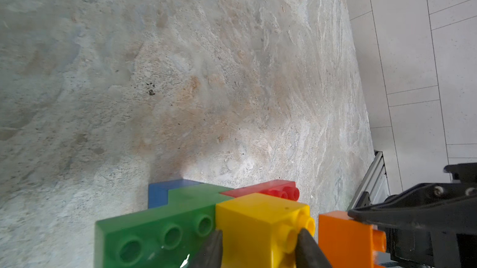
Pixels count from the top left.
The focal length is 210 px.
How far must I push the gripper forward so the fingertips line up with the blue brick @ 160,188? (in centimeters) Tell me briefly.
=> Around 5.8 cm forward.
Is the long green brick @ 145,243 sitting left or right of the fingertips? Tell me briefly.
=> I'm going with left.
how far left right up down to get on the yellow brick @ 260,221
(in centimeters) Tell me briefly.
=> I'd say 0.0 cm to the right and 1.8 cm up.
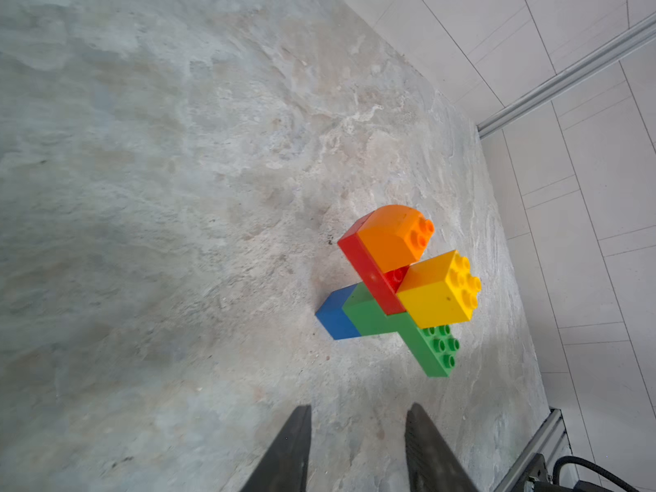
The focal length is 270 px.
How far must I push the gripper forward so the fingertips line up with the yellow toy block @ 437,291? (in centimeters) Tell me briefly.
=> Around 7.9 cm forward.
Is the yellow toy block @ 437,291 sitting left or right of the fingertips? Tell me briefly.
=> I'm going with right.
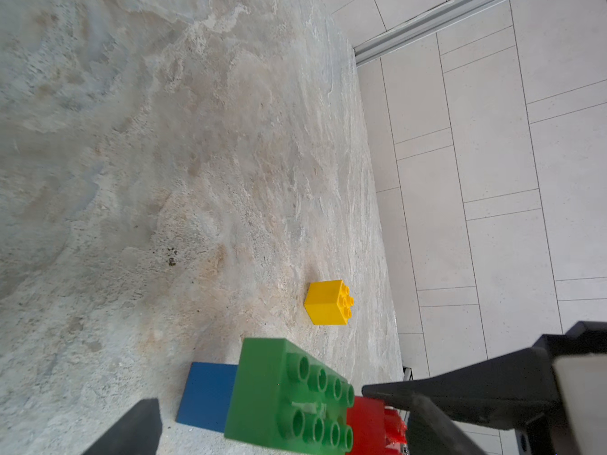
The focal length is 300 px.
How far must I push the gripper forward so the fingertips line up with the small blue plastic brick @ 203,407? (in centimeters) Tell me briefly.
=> Around 4.2 cm forward.
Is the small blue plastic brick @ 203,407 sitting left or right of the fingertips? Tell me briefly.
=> I'm going with left.
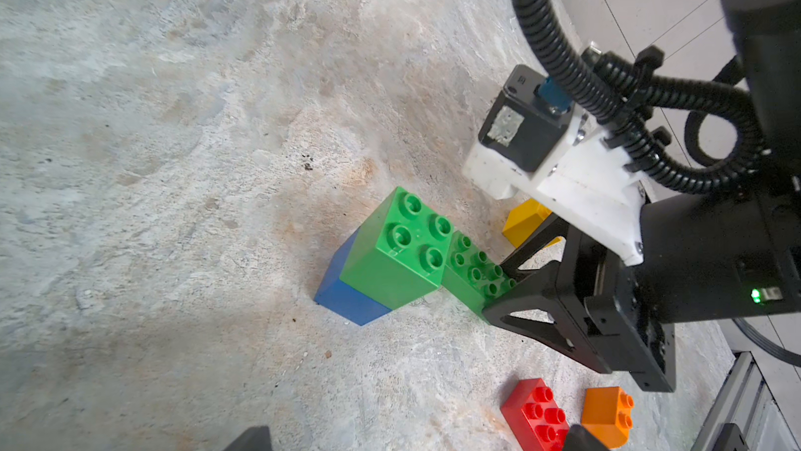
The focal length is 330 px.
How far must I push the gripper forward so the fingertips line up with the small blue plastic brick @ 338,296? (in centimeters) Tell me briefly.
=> Around 7.4 cm forward.
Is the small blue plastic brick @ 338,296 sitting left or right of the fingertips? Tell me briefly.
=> I'm going with left.
